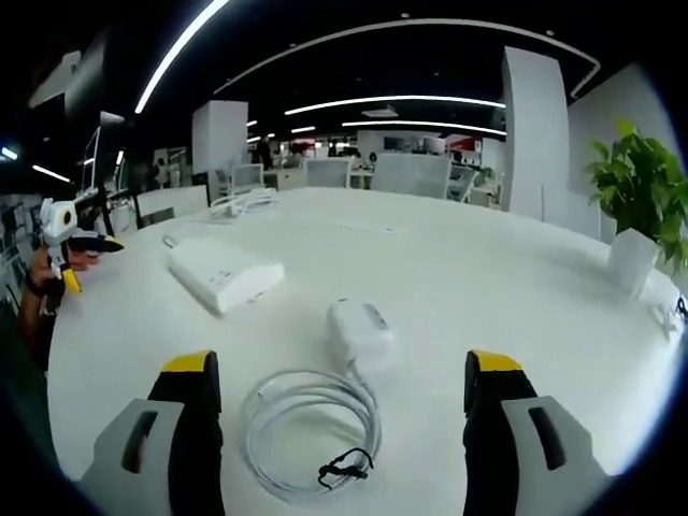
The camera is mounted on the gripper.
[INFO] the spot at (362,282) depth value: 265 mm.
[INFO] the spot at (221,84) depth: 2884 mm.
[INFO] the spot at (221,84) to the spot at (320,259) dist: 4735 mm.
[INFO] distance between the spot at (362,282) and the spot at (289,160): 4698 mm.
[INFO] distance to the spot at (320,259) minus distance to the spot at (215,319): 132 mm.
[INFO] 3D dist the spot at (228,359) to the spot at (215,319): 58 mm.
[INFO] the spot at (289,160) depth estimate: 4336 mm.
[INFO] the spot at (228,359) camera depth: 147 mm.
